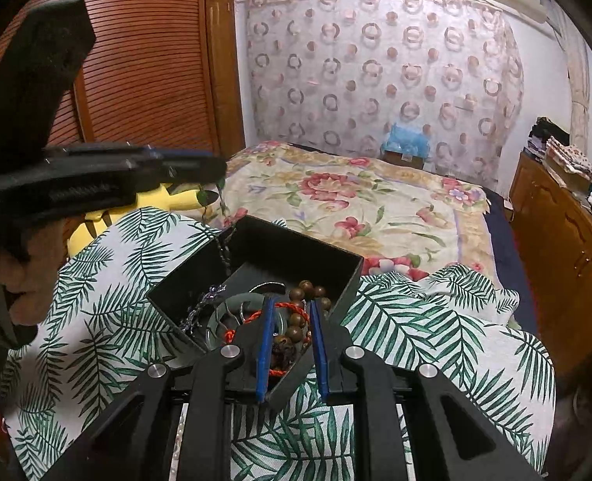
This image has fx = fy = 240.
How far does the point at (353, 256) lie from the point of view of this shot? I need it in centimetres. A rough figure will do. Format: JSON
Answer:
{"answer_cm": 19}
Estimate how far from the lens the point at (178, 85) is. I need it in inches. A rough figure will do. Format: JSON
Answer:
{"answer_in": 35}
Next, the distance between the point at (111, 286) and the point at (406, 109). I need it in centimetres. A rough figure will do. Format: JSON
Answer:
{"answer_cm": 198}
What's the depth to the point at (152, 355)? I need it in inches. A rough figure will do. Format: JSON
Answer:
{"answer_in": 7}
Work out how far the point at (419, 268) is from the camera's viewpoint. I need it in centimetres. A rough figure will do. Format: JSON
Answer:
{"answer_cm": 61}
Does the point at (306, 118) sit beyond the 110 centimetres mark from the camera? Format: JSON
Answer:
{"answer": true}
